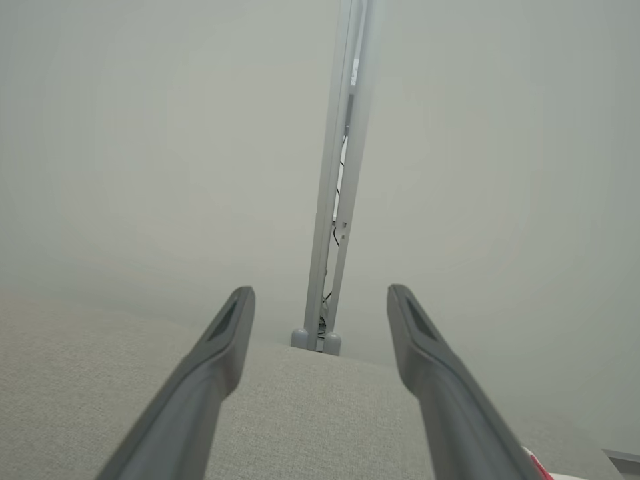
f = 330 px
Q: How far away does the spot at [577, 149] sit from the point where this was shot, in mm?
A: Approximately 568 mm.
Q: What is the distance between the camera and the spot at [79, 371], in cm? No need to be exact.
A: The camera is 34 cm from the spot at [79, 371].
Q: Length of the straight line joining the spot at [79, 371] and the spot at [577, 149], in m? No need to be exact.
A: approx 0.79 m
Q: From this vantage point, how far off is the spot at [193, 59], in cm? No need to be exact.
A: Approximately 63 cm.
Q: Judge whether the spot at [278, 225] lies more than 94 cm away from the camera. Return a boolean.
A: false
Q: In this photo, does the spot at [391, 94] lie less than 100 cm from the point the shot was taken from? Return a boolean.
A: true
